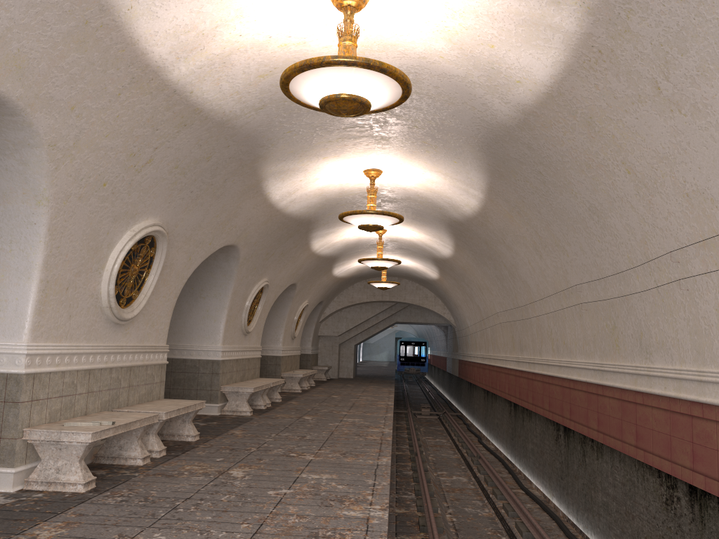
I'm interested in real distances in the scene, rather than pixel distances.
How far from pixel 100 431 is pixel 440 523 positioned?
4661 millimetres

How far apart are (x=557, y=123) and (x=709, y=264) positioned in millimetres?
1837

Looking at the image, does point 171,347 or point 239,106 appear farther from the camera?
point 171,347

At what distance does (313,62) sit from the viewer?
4.32m

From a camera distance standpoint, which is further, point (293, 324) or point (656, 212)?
point (293, 324)

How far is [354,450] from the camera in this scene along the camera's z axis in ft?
25.8

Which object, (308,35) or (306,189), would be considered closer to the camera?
(308,35)

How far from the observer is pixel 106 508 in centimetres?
478

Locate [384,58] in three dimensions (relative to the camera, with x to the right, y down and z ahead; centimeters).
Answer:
(23, -198, 586)

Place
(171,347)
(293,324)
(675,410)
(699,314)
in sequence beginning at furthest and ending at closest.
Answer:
1. (293,324)
2. (171,347)
3. (675,410)
4. (699,314)

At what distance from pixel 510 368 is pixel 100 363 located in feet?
29.4

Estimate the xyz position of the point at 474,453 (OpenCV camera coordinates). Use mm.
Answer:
(2525, 4038, 13695)

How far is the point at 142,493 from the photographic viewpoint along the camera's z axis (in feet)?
17.3

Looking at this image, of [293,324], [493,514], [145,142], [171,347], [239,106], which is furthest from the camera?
[293,324]

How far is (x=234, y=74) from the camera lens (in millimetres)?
5726

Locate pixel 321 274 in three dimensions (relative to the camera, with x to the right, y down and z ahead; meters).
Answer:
(-1.08, 0.15, 17.92)

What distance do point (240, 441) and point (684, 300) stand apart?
565 centimetres

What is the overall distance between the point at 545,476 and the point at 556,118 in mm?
6837

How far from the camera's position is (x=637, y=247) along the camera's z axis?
5727 mm

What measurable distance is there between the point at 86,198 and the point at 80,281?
3.02 feet

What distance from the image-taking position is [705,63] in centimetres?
364

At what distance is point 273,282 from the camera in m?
13.8

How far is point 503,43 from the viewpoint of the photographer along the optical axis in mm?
4982
